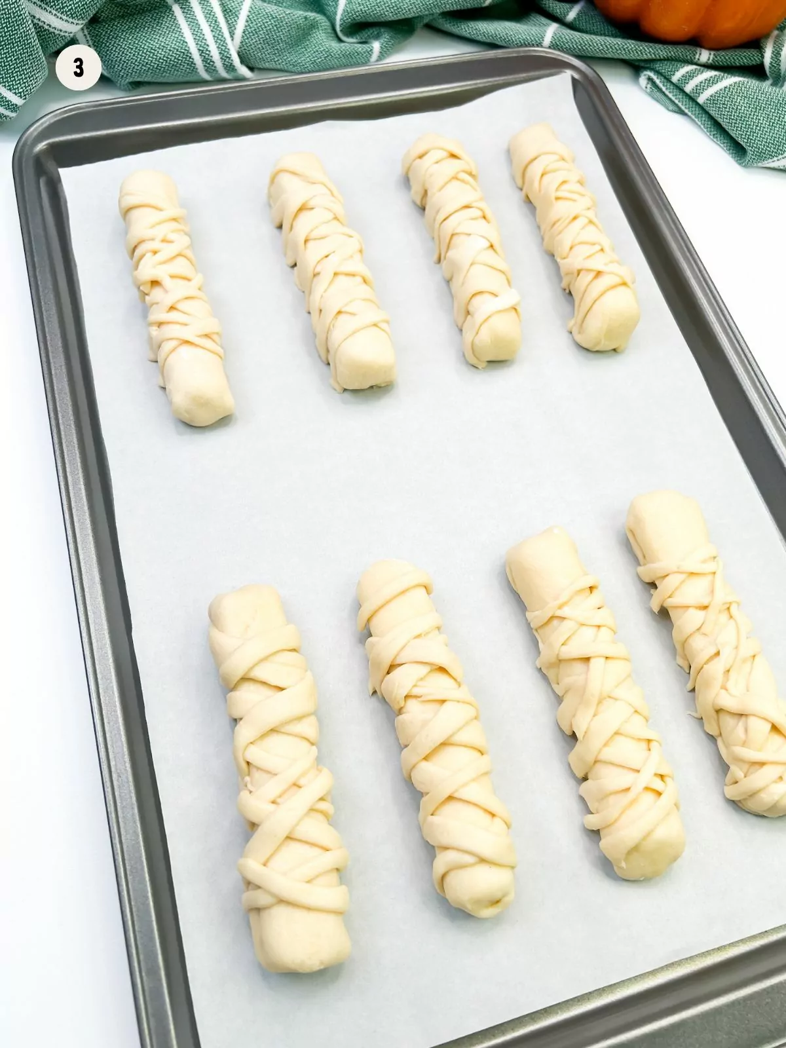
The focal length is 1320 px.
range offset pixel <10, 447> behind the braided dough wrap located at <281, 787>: 8 centimeters.
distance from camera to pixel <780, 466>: 52 centimeters.
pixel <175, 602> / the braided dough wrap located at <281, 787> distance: 9 centimeters.
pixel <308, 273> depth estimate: 54 centimeters.
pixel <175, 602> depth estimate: 48 centimeters.
